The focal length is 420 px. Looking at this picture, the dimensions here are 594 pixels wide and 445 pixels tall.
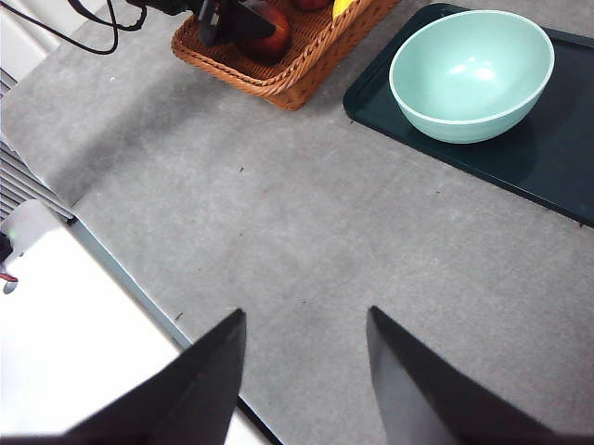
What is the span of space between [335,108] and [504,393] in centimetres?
29.6

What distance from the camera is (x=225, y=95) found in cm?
50.1

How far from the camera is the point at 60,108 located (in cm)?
60.7

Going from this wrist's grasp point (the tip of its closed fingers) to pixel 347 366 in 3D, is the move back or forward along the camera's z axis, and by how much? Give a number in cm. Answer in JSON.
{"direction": "forward", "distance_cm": 18.5}

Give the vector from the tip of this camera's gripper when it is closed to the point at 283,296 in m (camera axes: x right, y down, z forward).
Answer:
(-0.019, 0.033, 0.228)

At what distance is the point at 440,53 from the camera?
377 millimetres

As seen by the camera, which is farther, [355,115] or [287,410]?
[355,115]

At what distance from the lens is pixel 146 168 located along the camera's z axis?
484 millimetres

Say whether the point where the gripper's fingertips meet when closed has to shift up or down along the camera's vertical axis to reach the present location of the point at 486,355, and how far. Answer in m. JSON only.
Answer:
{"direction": "down", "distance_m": 0.061}

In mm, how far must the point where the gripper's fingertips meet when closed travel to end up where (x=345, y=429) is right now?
203

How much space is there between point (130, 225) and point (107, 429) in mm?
412

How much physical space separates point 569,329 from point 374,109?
0.824 ft

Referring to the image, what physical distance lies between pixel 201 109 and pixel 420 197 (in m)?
0.290

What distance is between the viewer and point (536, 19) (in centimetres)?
40.5

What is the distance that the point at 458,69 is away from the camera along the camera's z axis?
38.4 centimetres

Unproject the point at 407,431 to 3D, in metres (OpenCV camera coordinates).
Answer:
(0.022, 0.044, 0.088)

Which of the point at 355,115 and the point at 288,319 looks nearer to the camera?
the point at 288,319

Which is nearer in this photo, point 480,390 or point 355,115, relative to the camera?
point 480,390

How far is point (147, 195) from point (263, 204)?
5.77 inches

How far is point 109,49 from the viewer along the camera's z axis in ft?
2.107

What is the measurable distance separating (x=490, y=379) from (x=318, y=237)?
0.168 metres

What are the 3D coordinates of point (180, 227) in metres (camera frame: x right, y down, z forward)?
(-0.126, 0.006, 0.425)

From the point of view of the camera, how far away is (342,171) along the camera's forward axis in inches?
15.45

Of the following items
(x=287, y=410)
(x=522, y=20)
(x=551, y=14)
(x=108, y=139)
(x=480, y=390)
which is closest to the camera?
(x=480, y=390)

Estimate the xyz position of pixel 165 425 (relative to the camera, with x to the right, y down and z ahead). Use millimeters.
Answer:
(-23, 34, 70)

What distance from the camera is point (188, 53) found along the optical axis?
453mm

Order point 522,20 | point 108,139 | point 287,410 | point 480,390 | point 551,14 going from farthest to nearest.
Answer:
point 108,139 → point 551,14 → point 522,20 → point 287,410 → point 480,390
